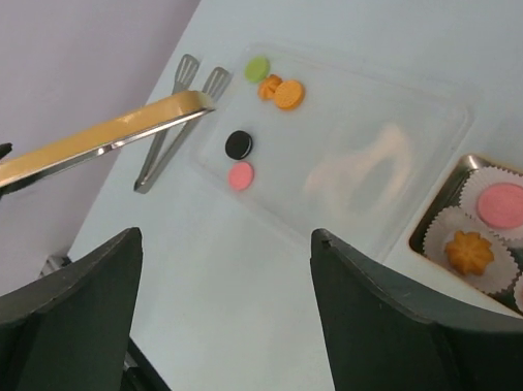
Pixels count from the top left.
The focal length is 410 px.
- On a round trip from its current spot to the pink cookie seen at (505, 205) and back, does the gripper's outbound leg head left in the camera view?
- No
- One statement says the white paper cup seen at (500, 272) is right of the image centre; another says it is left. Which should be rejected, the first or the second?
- The second
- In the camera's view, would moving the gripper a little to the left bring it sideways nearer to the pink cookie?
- No
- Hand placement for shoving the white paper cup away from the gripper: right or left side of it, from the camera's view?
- Left
